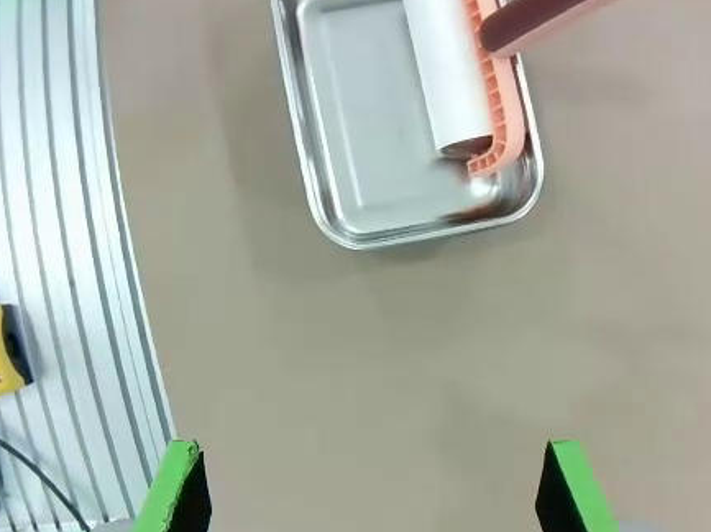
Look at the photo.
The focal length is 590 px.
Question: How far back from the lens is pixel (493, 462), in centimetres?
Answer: 36.4

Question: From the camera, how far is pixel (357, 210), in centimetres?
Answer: 36.2

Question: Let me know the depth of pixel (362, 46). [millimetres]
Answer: 363

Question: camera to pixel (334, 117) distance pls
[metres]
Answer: 0.362

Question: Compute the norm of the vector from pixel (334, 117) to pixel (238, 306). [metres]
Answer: 0.131

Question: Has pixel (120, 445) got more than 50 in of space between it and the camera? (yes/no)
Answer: No

